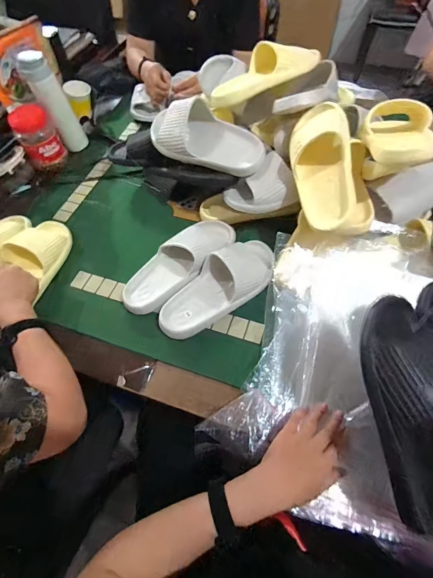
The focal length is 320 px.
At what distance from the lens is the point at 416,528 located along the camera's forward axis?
13.87 inches

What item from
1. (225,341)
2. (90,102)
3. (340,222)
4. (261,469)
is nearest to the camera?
(261,469)

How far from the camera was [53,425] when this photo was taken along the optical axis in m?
0.467

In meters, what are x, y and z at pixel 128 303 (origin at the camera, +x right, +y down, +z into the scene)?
(-0.167, 0.028, 0.600)

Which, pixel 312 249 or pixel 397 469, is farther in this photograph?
pixel 312 249

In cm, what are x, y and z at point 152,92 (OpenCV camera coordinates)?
(-16.9, -52.0, 84.2)

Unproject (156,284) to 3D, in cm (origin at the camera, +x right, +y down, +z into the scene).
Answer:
(-11.4, -0.8, 60.9)

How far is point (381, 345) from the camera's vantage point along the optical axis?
0.370 metres

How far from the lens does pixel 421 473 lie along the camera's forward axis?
0.348 meters

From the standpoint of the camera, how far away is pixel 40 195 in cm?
81.9

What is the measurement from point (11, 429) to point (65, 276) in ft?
1.103

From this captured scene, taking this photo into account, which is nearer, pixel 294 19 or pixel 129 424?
pixel 129 424

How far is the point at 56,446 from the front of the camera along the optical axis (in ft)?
1.519

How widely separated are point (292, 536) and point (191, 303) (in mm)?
466

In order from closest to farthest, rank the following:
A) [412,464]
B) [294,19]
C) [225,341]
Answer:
[412,464]
[225,341]
[294,19]

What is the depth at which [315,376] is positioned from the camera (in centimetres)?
49.7

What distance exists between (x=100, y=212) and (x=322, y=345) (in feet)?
1.866

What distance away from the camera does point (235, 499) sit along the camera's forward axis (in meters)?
0.385

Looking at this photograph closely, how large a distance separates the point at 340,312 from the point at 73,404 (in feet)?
1.483

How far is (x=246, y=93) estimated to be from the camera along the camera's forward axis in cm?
63.8

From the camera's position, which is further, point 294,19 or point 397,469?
point 294,19

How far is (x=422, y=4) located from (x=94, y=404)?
7.101 feet

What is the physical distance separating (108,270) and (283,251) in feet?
1.198
